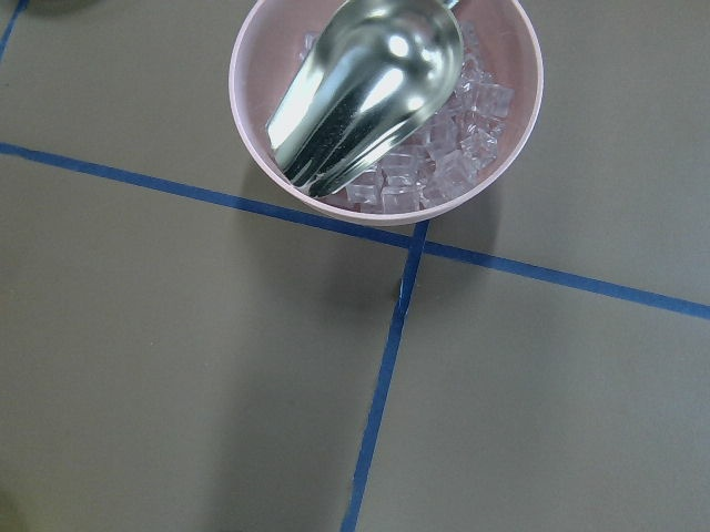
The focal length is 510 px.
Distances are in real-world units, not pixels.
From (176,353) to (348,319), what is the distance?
5.29 inches

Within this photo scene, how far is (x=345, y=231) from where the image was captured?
0.409m

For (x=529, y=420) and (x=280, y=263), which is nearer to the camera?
(x=529, y=420)

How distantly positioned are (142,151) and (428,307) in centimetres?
27.1

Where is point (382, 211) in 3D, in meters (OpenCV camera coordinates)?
(0.018, -0.037, 0.356)

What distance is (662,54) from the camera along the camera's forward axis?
428 millimetres

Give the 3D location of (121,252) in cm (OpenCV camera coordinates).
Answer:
(-18.9, -1.0, 41.3)

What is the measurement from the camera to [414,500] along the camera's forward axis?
36.3 cm

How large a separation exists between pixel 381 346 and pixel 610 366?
6.65 inches

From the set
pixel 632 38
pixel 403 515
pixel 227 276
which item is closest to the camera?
pixel 403 515

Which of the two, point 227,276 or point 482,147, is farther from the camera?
point 227,276

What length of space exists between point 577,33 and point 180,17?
34.8 cm

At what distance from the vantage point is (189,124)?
0.435m

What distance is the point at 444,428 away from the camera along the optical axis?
0.373 meters

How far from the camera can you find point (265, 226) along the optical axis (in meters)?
0.412

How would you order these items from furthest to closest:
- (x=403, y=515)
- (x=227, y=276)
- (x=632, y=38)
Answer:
1. (x=632, y=38)
2. (x=227, y=276)
3. (x=403, y=515)

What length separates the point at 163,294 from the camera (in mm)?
404

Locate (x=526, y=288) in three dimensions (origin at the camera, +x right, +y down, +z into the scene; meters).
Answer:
(0.130, 0.019, 0.391)

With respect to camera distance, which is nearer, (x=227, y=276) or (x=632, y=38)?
(x=227, y=276)

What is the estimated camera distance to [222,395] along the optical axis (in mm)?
385

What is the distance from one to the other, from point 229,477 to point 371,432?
108 mm

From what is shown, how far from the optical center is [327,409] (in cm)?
37.9

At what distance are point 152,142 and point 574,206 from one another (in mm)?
349
